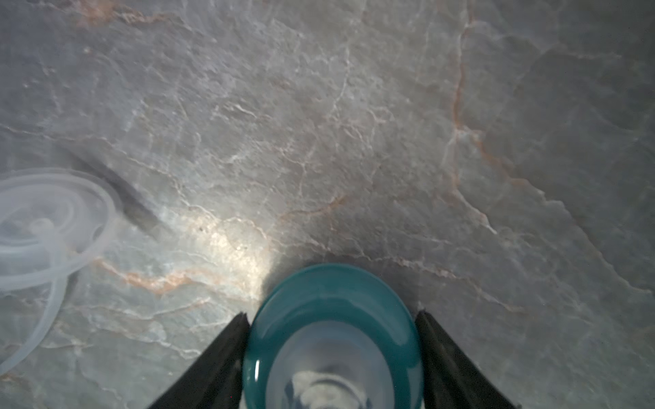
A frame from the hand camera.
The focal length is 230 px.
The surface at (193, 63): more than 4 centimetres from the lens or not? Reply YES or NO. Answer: YES
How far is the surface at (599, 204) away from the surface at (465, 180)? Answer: 4.9 centimetres
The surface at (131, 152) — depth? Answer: 9.8 centimetres
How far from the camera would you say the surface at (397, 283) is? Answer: 9.6 centimetres
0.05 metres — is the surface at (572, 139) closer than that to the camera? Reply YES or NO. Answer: NO
